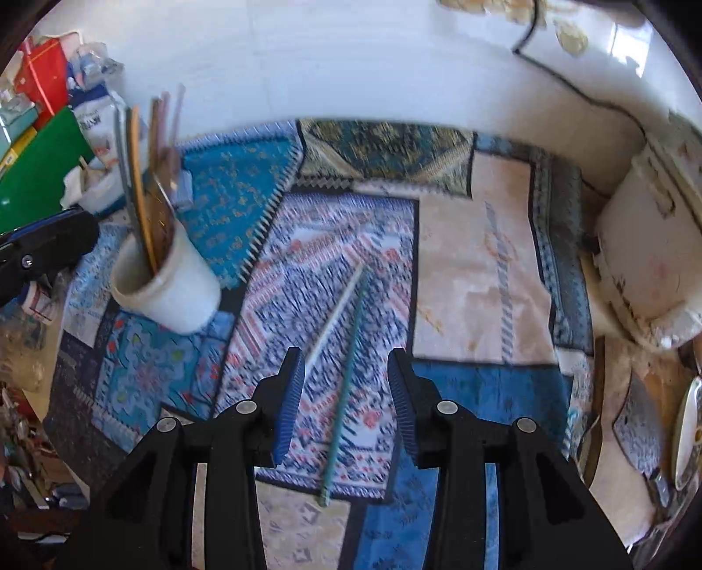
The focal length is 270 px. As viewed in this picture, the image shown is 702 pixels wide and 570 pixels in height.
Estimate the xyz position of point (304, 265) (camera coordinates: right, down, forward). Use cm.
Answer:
(-4.1, -2.5, 28.4)

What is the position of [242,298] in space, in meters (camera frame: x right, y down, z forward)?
(-0.106, 0.009, 0.271)

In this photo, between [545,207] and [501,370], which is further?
[545,207]

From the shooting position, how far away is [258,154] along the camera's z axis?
37.7cm

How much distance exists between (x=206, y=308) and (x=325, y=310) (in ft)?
0.401

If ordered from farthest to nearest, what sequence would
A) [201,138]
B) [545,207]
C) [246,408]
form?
1. [201,138]
2. [545,207]
3. [246,408]

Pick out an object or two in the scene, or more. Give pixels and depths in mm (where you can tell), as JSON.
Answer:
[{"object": "white chopstick", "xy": [333, 316], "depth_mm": 258}, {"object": "cup", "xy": [175, 285], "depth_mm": 193}, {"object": "plate", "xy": [689, 430]}, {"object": "green board", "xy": [39, 175]}, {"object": "teal chopstick", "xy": [346, 394], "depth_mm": 223}]

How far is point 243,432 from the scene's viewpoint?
0.066 meters

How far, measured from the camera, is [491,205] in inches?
12.34

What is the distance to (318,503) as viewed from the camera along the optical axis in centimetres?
18.0

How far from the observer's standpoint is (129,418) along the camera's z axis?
0.211 meters

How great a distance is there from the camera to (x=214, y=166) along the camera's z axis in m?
0.383

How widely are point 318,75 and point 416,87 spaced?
12.4 cm

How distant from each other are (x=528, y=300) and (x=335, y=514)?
287 millimetres

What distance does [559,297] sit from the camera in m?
0.250

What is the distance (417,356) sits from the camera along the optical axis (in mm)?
235

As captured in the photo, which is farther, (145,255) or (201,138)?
(201,138)

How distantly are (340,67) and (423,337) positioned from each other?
328 mm
